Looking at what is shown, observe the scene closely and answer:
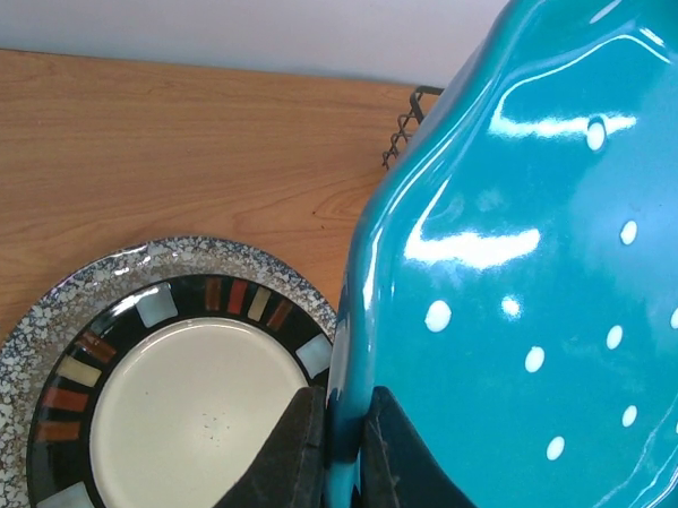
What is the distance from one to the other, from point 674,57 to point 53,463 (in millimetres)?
349

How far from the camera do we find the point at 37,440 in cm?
25.4

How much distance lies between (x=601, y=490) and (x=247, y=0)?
1.598 feet

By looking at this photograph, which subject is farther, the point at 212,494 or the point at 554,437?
the point at 212,494

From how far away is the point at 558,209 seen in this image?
0.446 ft

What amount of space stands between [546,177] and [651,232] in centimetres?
5.5

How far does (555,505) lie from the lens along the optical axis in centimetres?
15.5

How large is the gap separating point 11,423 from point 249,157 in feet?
1.001

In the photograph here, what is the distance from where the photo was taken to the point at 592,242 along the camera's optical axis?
0.471 ft

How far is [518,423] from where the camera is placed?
0.137m

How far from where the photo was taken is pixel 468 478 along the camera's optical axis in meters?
0.130

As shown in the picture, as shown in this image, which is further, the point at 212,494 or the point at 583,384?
the point at 212,494

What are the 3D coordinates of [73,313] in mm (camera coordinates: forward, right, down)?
(307, -187, 42)

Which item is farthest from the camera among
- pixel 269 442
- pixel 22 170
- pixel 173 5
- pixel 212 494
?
pixel 173 5

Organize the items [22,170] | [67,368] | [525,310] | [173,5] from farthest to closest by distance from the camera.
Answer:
[173,5] → [22,170] → [67,368] → [525,310]

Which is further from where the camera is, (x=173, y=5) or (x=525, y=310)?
(x=173, y=5)

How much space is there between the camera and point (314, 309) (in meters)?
0.404

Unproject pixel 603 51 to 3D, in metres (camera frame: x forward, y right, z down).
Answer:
(0.133, 0.080, -0.061)

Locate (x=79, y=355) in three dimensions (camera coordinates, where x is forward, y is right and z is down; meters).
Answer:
(0.285, -0.169, 0.066)

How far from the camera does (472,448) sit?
129 millimetres

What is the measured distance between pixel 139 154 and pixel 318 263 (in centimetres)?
19.7

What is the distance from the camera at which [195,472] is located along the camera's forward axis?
30.0 cm

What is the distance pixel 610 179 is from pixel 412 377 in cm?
9.4
